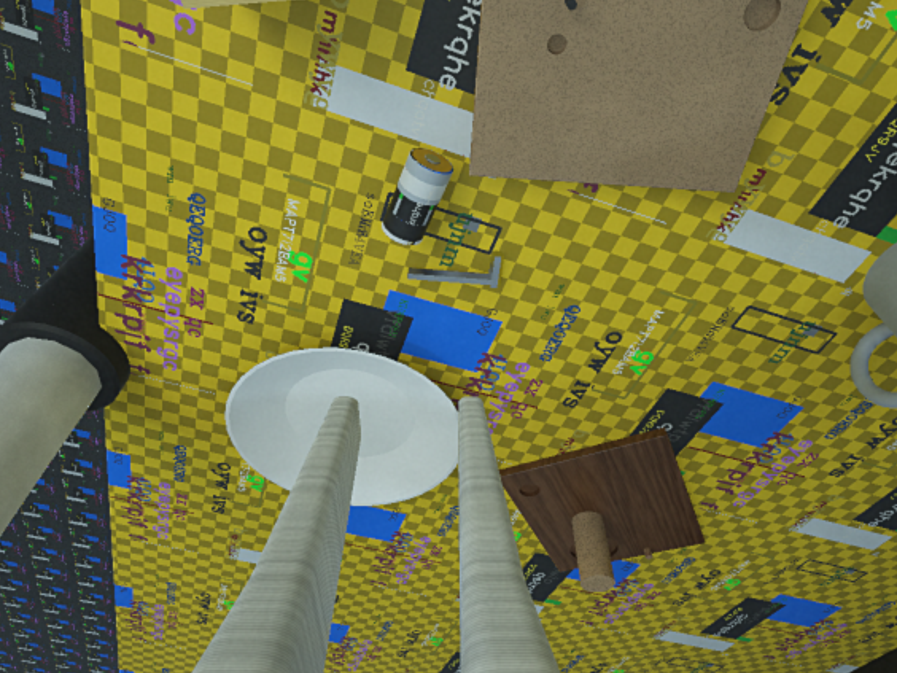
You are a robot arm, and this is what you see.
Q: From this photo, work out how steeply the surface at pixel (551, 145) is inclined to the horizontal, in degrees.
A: 0
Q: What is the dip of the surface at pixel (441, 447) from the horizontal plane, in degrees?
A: 33
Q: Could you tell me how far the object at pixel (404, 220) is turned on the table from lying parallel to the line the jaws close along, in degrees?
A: 68
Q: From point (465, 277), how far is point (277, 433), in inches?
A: 9
